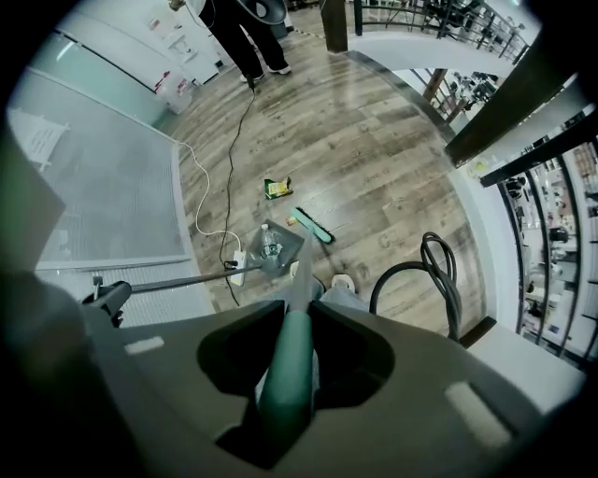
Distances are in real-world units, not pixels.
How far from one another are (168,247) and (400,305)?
1.40m

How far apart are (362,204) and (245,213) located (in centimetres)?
64.0

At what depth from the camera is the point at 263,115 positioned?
806 mm

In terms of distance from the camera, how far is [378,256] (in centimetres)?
61.5

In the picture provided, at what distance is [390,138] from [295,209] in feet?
2.16

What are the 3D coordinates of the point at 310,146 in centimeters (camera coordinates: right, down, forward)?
(6.1, -49.4, 71.6)

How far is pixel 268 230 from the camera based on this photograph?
75.4 cm

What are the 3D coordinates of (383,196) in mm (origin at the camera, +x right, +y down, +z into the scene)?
(407, -183, 617)

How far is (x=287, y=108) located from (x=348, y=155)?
0.56 meters

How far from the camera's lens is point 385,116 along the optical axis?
61.2 cm

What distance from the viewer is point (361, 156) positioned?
0.65 metres

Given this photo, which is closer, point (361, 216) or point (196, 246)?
point (361, 216)

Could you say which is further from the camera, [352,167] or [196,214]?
[196,214]

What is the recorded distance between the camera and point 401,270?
58.3cm

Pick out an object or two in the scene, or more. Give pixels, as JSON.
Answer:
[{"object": "stiff broom handle", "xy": [280, 391]}]

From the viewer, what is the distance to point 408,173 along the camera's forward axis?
23.01 inches

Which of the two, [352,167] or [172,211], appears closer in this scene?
[352,167]

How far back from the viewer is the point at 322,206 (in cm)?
69.0
